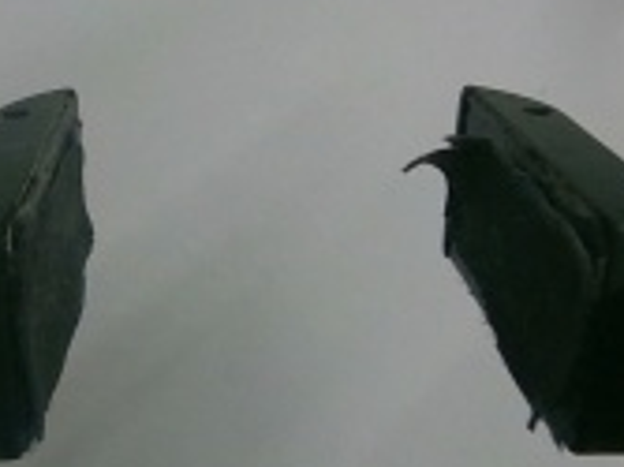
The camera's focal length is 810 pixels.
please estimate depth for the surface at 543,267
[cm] That's 8.9 cm.
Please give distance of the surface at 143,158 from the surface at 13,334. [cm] Close to 9.3 cm.
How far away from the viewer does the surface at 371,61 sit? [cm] 19.4 cm from the camera.
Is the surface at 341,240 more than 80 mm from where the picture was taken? Yes
